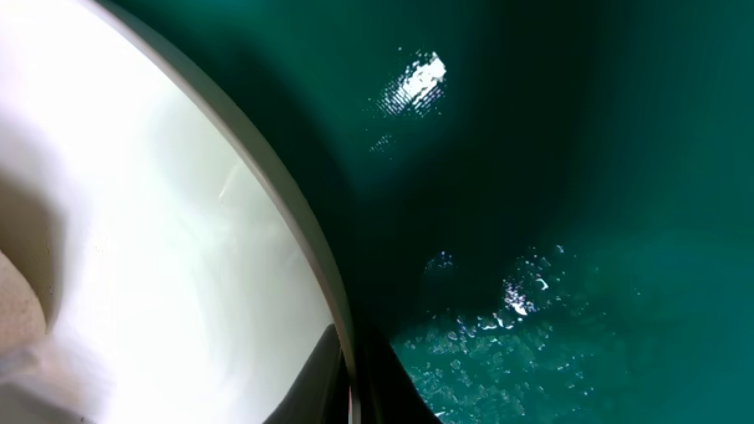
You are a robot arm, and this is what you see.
What's the forward offset of the sponge near column 0, row 312 from the fingertips along the tool axis?
0.028 m.

I need to line up with the sponge near column 0, row 312. How far sideways?
0.112 m left.

